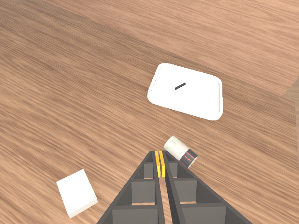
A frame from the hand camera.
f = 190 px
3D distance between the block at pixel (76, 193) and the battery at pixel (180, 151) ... 18.9cm
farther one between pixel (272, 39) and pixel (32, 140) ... Pixel (272, 39)
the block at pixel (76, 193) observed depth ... 28.6cm
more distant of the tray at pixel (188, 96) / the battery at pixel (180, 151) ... The tray
